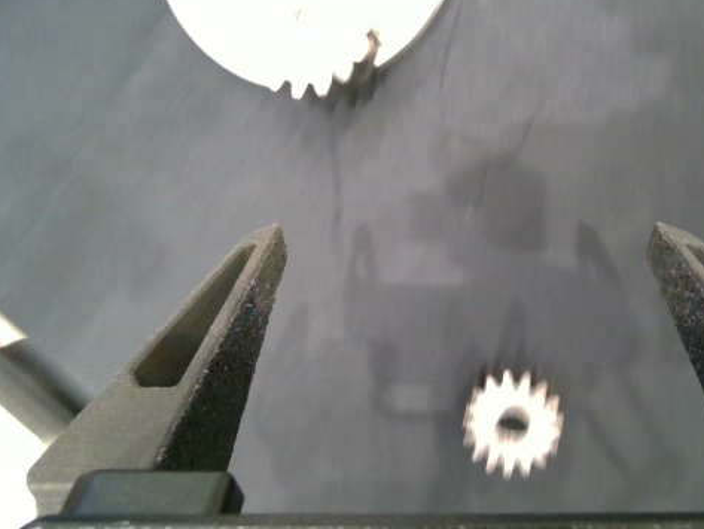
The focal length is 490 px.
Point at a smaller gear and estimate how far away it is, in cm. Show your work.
Position in the image: (512, 416)
Endpoints: (466, 414), (558, 434)
Span in pixels = √((558 - 466)² + (434 - 414)²) = 94 px
Actual span ≈ 4.0 cm
Distance = focal length · actual span / span in pixels = 490 · 4.0 / 94 = 20.9 cm
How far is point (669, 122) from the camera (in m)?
0.203
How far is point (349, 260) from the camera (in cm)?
23.4
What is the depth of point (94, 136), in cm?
24.3
